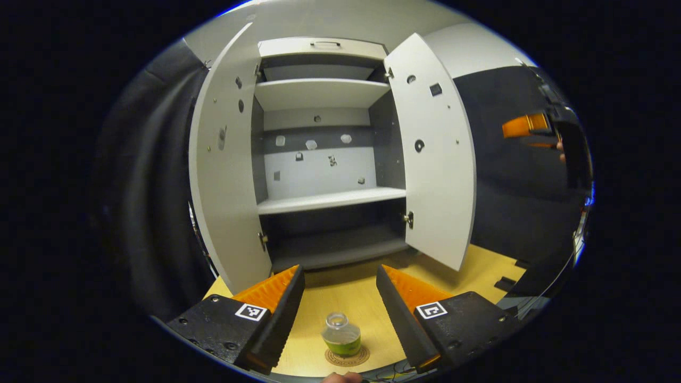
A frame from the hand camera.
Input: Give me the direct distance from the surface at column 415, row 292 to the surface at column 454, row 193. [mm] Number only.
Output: 320
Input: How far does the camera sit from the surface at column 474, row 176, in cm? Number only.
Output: 26.4
